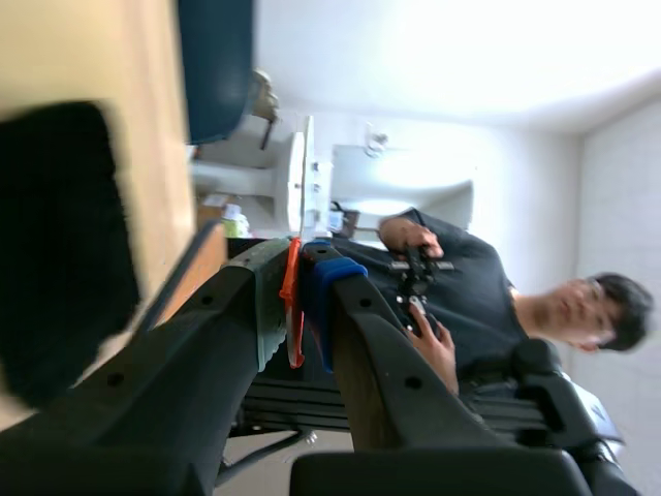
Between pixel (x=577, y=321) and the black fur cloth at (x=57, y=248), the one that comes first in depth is the black fur cloth at (x=57, y=248).
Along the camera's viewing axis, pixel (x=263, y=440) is 775 mm out.
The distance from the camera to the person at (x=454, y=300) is 971 mm.
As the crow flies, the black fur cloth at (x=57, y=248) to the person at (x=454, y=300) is 929 mm.
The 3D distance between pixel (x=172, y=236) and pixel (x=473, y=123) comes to 2418 mm.
